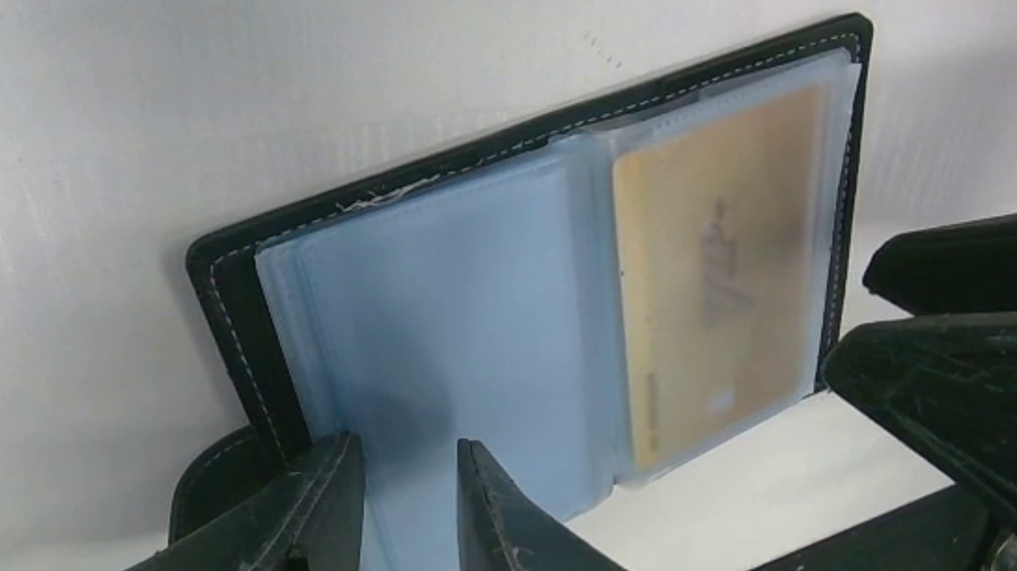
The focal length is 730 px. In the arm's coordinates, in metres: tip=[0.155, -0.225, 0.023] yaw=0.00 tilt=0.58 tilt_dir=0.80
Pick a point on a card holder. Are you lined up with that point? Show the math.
Card holder: at (592, 295)
Going straight down, the gripper lands at: (390, 426)
Offset right in the image: about 0.046 m
Offset up in the image: about 0.023 m
Image right, in the arm's axes = (cos(yaw), sin(yaw)) = (cos(0.00), sin(0.00)) = (1.000, 0.000)
Image up, in the arm's axes = (-sin(yaw), cos(yaw)) = (0.000, 1.000)
Move = offset right * image right + offset up * image up = 0.046 * (1.000, 0.000) + 0.023 * (0.000, 1.000) = (0.046, 0.023) m
Target = tip + move = (0.155, -0.225) + (0.046, 0.023) = (0.201, -0.202) m
Distance to move = sqrt(0.046^2 + 0.023^2) = 0.051 m
Lined up (within 0.02 m)? 0.051 >= 0.02, so no
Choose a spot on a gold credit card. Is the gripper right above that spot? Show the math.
Gold credit card: at (715, 200)
Going straight down, the gripper lands at: (390, 426)
Offset right in the image: about 0.077 m
Offset up in the image: about 0.041 m
Image right, in the arm's axes = (cos(yaw), sin(yaw)) = (cos(0.00), sin(0.00)) = (1.000, 0.000)
Image up, in the arm's axes = (-sin(yaw), cos(yaw)) = (0.000, 1.000)
Move = offset right * image right + offset up * image up = 0.077 * (1.000, 0.000) + 0.041 * (0.000, 1.000) = (0.077, 0.041) m
Target = tip + move = (0.155, -0.225) + (0.077, 0.041) = (0.232, -0.184) m
Distance to move = sqrt(0.077^2 + 0.041^2) = 0.087 m
Lined up (within 0.02 m)? 0.087 >= 0.02, so no
